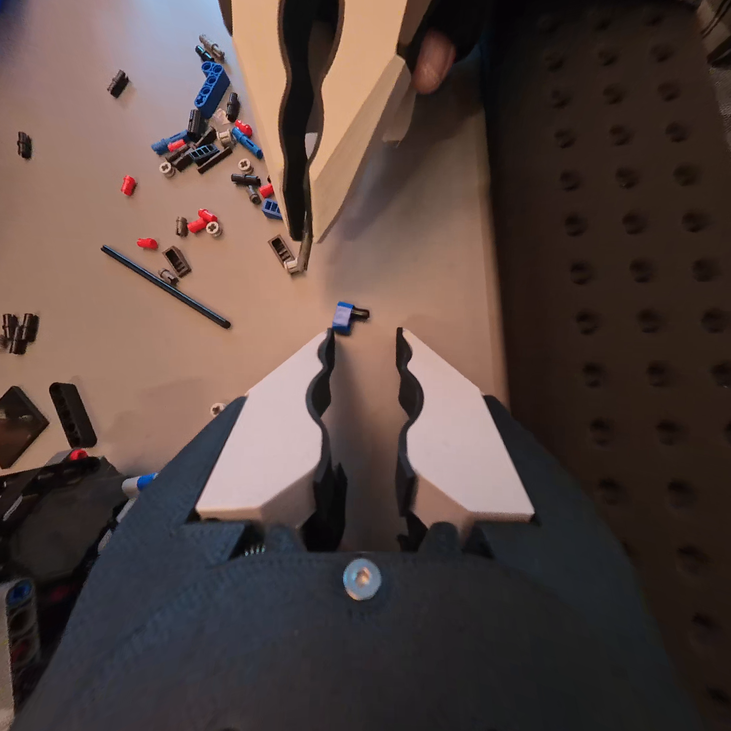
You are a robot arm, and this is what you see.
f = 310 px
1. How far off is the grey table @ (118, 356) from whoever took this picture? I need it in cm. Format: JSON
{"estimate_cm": 17.1}
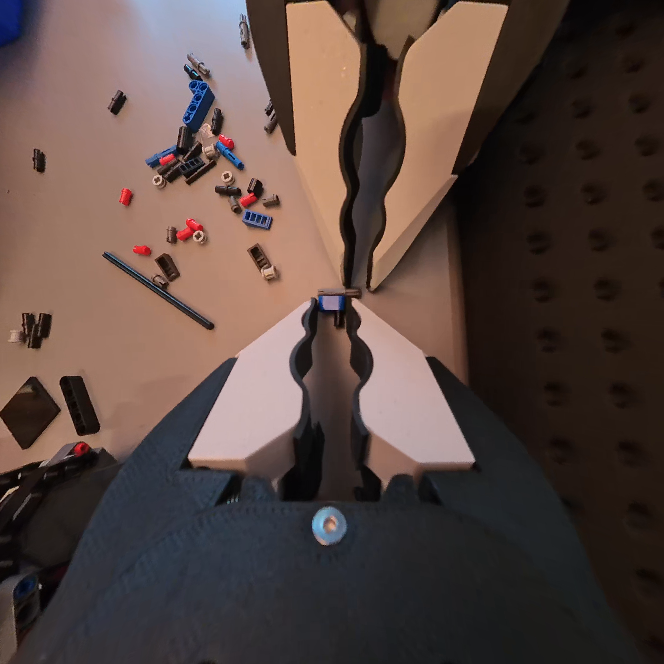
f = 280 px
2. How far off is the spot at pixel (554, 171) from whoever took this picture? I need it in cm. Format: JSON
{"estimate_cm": 12.8}
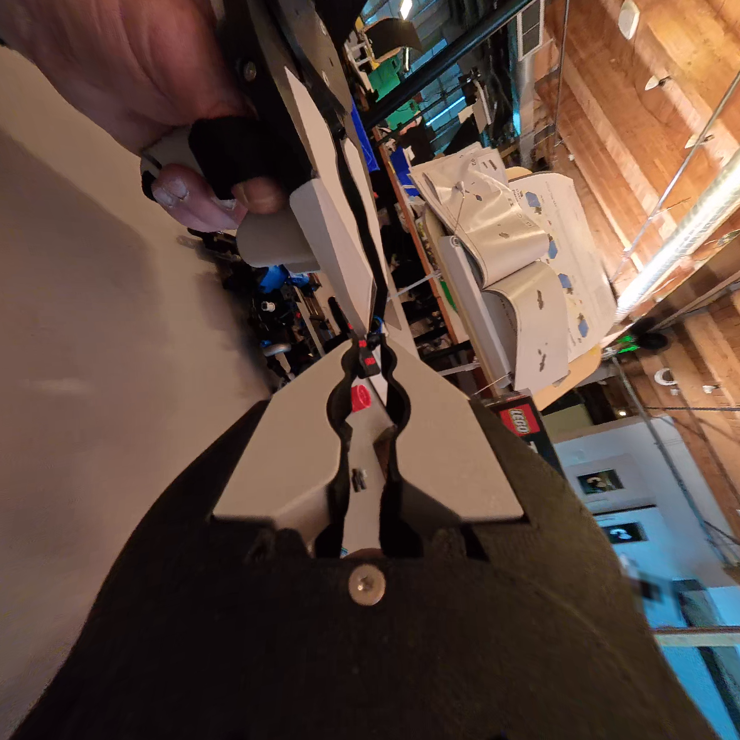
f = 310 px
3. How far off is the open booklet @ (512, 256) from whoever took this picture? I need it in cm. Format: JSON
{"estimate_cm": 41.5}
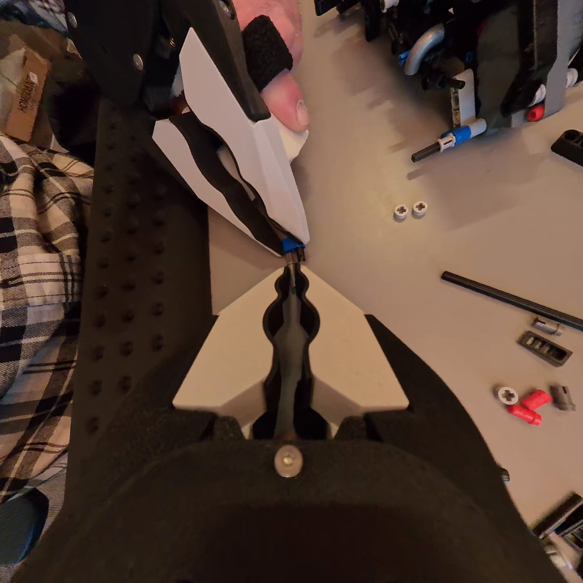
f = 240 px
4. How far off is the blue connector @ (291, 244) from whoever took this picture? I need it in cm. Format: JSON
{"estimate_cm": 15.2}
